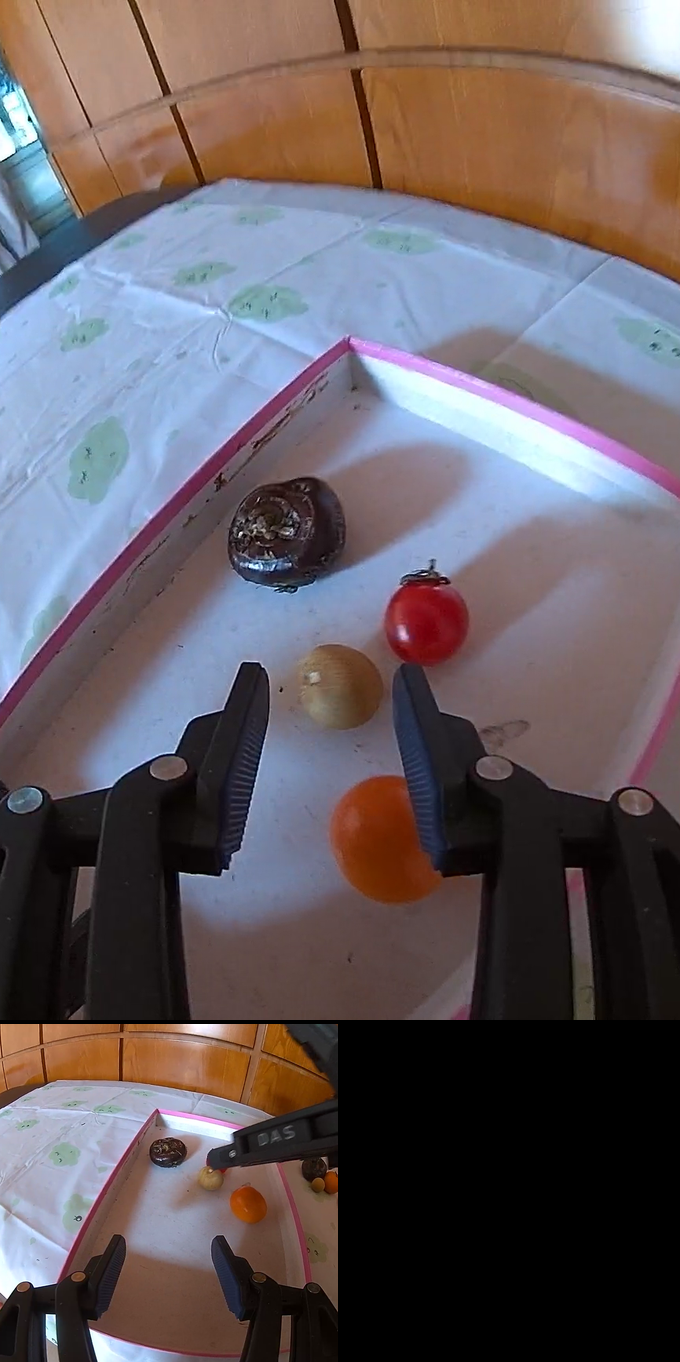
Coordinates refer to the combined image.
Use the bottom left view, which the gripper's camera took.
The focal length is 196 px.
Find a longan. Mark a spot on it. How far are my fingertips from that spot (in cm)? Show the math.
Where the fingertips would meet: at (167, 1237), depth ~ 13.1 cm
Longan: at (211, 1178), depth ~ 20.4 cm
Ahead = object depth - fingertip depth = 20.4 - 13.1 = 7.3 cm
Right of the fingertips ~ 4.6 cm
Down from the fingertips ~ -4.4 cm
Straight-line distance = sqrt(ahead**2 + right**2 + down**2) = sqrt(7.3**2 + 4.6**2 + (-4.4)**2) = 9.7 cm
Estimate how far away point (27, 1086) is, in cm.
56.5
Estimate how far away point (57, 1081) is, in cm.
56.0
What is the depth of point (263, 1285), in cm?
6.7
